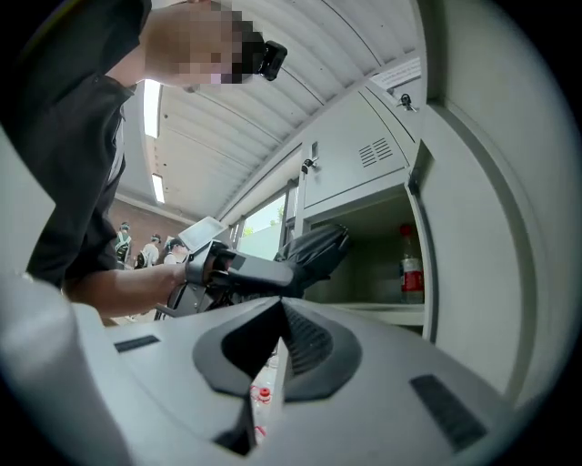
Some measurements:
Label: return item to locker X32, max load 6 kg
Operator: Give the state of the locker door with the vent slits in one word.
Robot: Shut
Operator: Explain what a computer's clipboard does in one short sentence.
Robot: It temporarily holds copied or cut data so that it can be pasted elsewhere.
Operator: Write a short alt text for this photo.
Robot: A wide-angle gripper view of a person in dark clothing working beside a row of pale lockers.
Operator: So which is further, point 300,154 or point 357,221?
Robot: point 300,154
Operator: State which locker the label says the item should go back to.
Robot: Locker X32
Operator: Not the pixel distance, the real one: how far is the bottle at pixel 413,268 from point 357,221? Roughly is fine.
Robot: 207 mm
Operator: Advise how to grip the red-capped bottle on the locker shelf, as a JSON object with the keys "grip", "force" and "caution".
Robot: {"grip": "close the jaws around the sides of the body", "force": "gentle but firm", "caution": "avoid squeezing hard enough to dent it, and keep clear of the locker's frame"}
